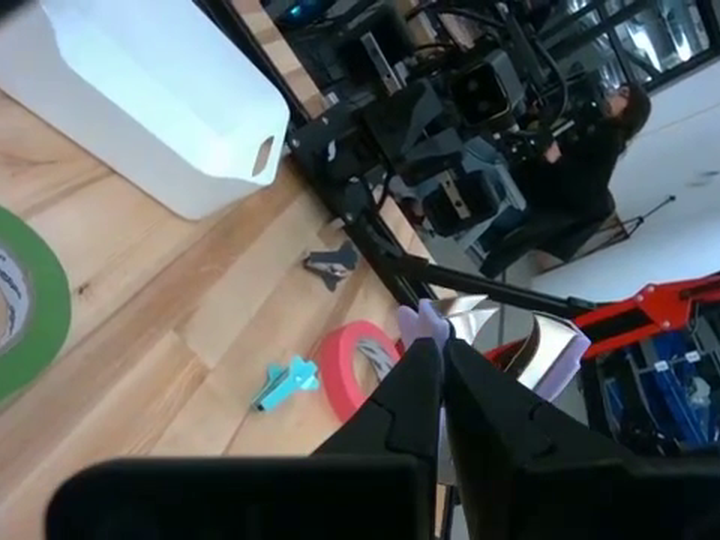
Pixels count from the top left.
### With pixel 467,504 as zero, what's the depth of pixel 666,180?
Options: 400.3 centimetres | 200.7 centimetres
400.3 centimetres

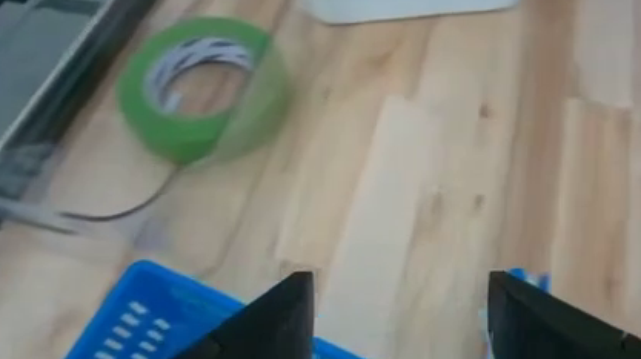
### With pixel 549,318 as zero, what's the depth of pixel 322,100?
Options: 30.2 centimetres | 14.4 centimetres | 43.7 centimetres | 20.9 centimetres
30.2 centimetres

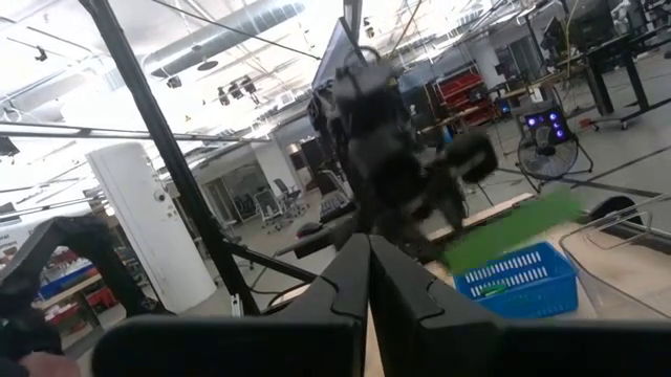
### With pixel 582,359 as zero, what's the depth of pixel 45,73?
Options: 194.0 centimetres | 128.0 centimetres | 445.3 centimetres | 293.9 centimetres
293.9 centimetres

